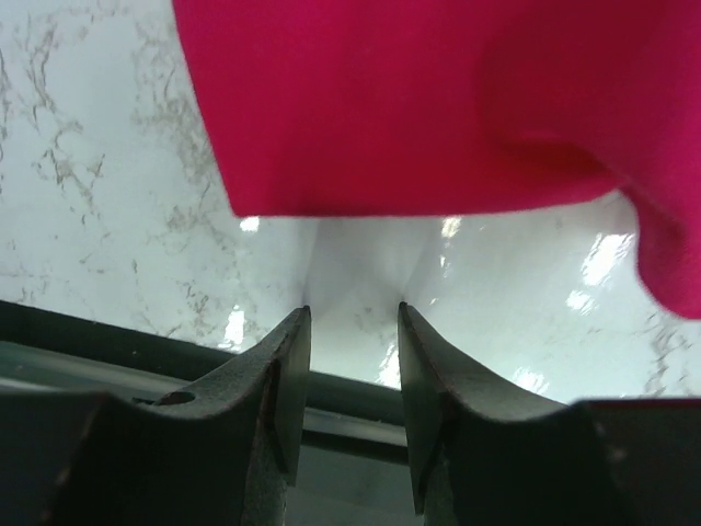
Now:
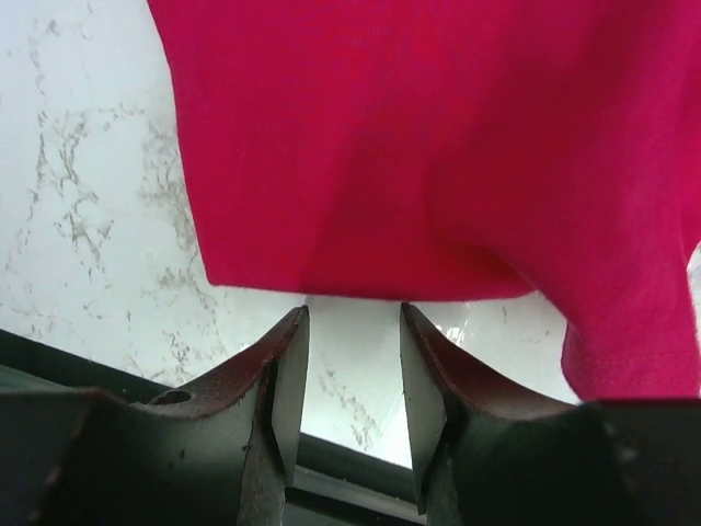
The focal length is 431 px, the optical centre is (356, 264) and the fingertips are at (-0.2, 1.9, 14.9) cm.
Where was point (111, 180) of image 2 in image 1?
[96, 103]
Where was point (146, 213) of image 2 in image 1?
[143, 141]
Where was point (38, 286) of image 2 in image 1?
[24, 242]
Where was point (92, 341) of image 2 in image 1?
[95, 299]
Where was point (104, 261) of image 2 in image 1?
[99, 205]
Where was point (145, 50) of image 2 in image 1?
out of view
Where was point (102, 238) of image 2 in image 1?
[93, 177]
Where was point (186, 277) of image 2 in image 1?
[199, 216]
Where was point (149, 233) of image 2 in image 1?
[150, 167]
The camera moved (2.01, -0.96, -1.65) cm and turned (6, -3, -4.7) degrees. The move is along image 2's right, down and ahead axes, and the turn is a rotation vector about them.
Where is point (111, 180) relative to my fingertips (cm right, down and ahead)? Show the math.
Match in image 1: (96, 103)
Lens distortion: small
With the camera's turn undone = (96, 103) rotated by (-6, 3, 4.7) degrees = (145, 138)
Shift in y = 138 - 180 = -42 px
Pixels from centre = 138 - 264 = -126 px
Depth = (focal length × move down - pixels from centre × move ahead) / shift = (431 × (-0.96) - (-126) × (-1.65)) / (-42) = (-413.76 - 207.9) / (-42) = -621.66 / (-42) = 14.8 cm
Right of the camera = (x - centre x) × depth / focal length = (111 - 356) × 14.8 / 431 = -8.4 cm
Down from the camera = (y - centre y) × depth / focal length = (180 - 264) × 14.8 / 431 = -2.9 cm
From the fingertips = (right, down, depth) - fingertips = (-8.4, -2.9, 14.8) - (-0.2, 1.9, 14.9) = (-8.2, -4.8, -0.1) cm
If I closed now, would that point be between the fingertips? no
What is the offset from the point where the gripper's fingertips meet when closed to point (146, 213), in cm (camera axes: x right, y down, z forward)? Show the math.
Match in image 1: (143, 141)
Lens distortion: small
With the camera's turn undone = (143, 141) rotated by (-6, 3, 4.7) degrees = (184, 176)
Shift in x = 184 - 146 = 38 px
Pixels from centre = 184 - 356 = -172 px
Depth = (focal length × move right - pixels from centre × move ahead) / shift = (431 × 2.01 - (-172) × (-1.65)) / 38 = (866.31 - 283.8) / 38 = 582.51 / 38 = 15.3 cm
Right of the camera = (x - centre x) × depth / focal length = (146 - 356) × 15.3 / 431 = -7.5 cm
Down from the camera = (y - centre y) × depth / focal length = (213 - 264) × 15.3 / 431 = -1.8 cm
From the fingertips = (right, down, depth) - fingertips = (-7.5, -1.8, 15.3) - (-0.2, 1.9, 14.9) = (-7.3, -3.7, 0.4) cm
If I closed now, would that point be between the fingertips? no
